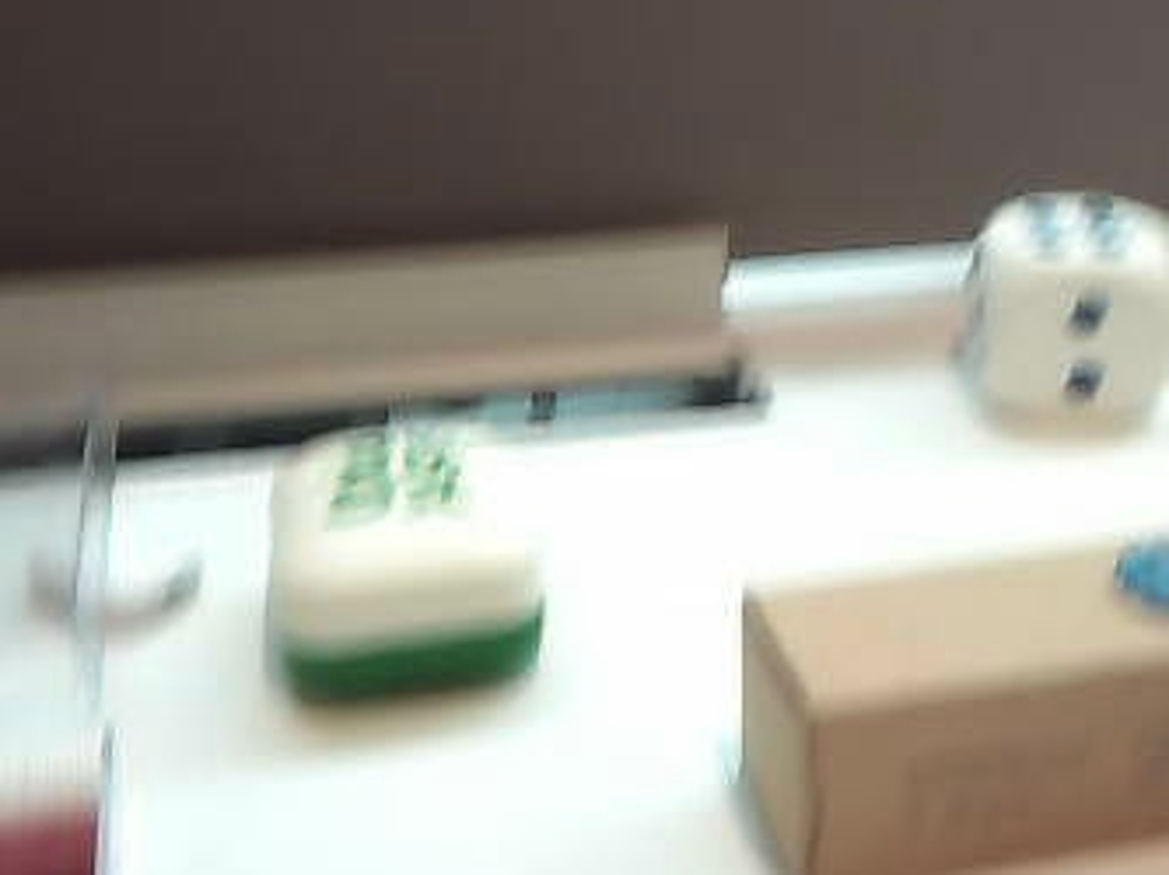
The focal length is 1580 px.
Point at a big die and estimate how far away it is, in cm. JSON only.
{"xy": [1072, 330], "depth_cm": 68.3}
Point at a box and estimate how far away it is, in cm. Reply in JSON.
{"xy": [1002, 708], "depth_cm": 42.3}
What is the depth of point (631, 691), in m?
0.53
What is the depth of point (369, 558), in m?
0.50
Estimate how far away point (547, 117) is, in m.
0.77
